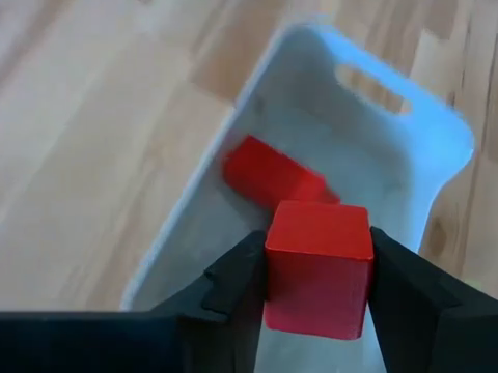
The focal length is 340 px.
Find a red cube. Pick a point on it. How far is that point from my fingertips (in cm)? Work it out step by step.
Where the fingertips would meet: at (315, 248), depth ≈ 11.0 cm
Red cube: at (320, 252), depth ≈ 8.6 cm
Forward = object depth - fingertip depth = 8.6 - 11.0 = -2.4 cm
Right of the fingertips ≈ -0.1 cm
Down from the fingertips ≈ -0.3 cm
Straight-line distance = sqrt(forward^2 + right^2 + down^2) = sqrt((-2.4)^2 + (-0.1)^2 + (-0.3)^2) = 2.4 cm
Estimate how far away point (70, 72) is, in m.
0.23
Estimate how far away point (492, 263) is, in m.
0.30
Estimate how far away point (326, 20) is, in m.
0.30
